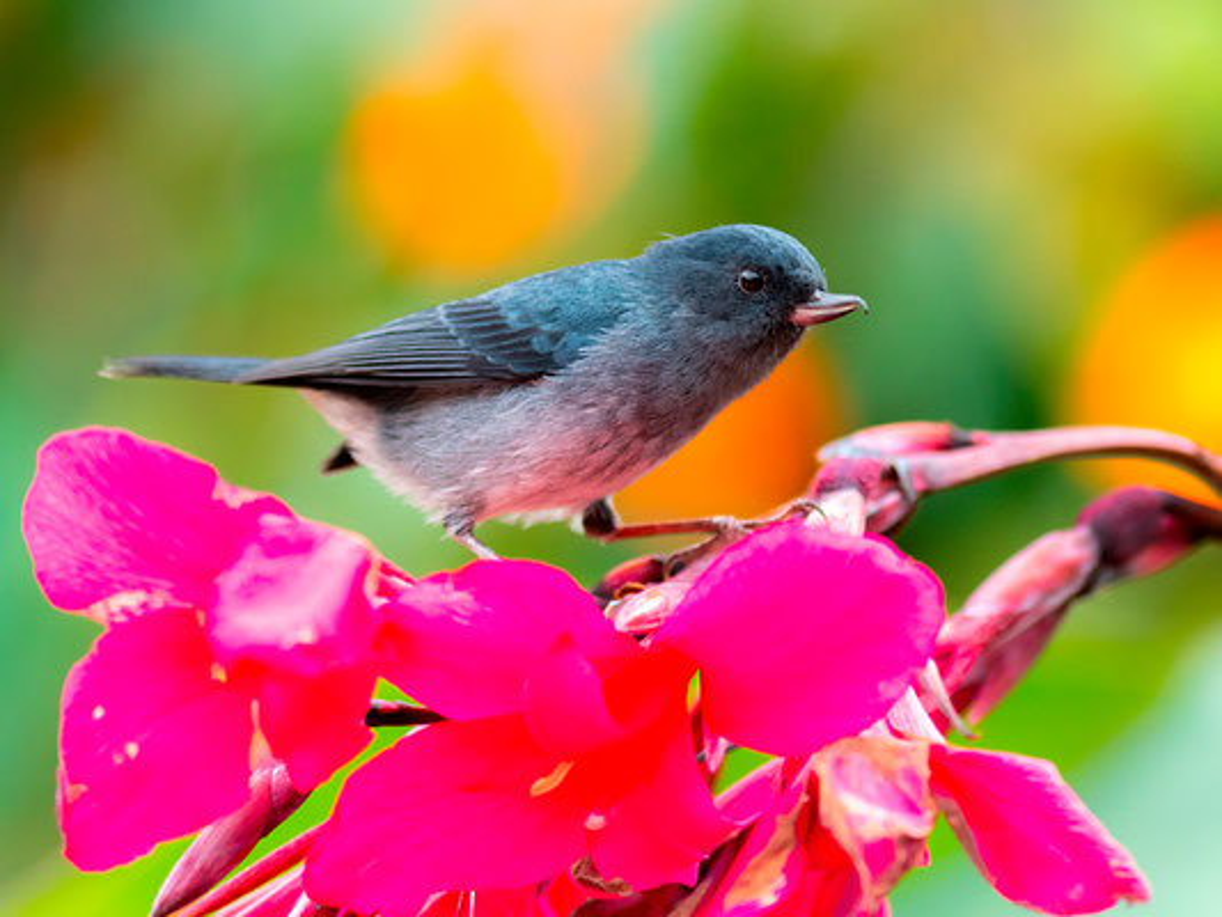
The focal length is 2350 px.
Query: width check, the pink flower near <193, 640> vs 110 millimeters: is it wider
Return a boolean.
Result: False
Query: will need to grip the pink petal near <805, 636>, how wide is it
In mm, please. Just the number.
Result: 34
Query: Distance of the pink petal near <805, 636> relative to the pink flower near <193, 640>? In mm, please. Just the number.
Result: 94
